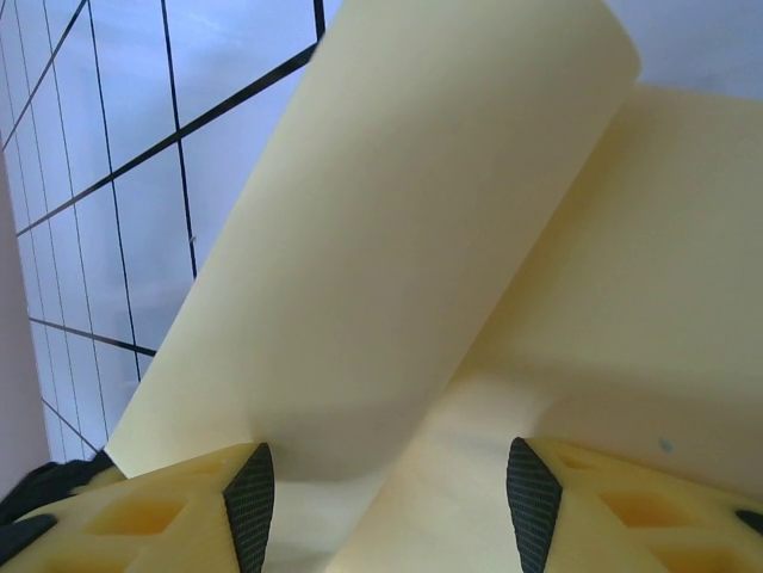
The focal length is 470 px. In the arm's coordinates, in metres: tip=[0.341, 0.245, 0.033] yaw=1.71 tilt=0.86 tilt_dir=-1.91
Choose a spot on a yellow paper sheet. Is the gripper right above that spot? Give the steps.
Yellow paper sheet: at (618, 346)
Spot straight below the gripper: (459, 433)
Offset right in the image ≈ 0.034 m
Offset up in the image ≈ 0.025 m
Image right, in the arm's axes = (cos(yaw), sin(yaw)) = (cos(1.71), sin(1.71)) = (-0.139, 0.990)
Image up, in the arm's axes = (-sin(yaw), cos(yaw)) = (-0.990, -0.139)
Move = offset right × image right + offset up × image up = 0.034 × (-0.139, 0.990) + 0.025 × (-0.990, -0.139) = (-0.029, 0.030) m
Goal = tip + move = (0.341, 0.245) + (-0.029, 0.030) = (0.312, 0.275) m
Length of the move = √((-0.029)² + 0.030²) = 0.042 m
Lined up (within 0.02 m)? 0.042 ≥ 0.02, so no
